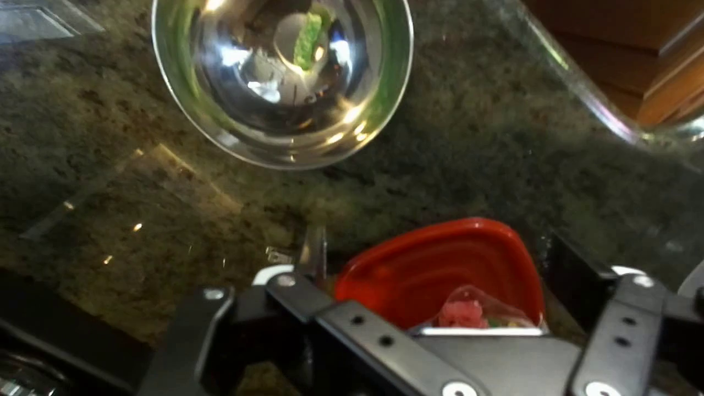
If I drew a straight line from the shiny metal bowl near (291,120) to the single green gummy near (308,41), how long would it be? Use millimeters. 46 mm
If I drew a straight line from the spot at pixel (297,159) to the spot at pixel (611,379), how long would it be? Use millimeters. 181 mm
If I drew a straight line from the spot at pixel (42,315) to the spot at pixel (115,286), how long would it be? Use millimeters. 58 mm
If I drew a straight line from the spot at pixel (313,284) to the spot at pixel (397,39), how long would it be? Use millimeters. 148 mm
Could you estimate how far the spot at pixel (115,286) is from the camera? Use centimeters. 33.8 cm
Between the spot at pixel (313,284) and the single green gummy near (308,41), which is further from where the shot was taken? the single green gummy near (308,41)
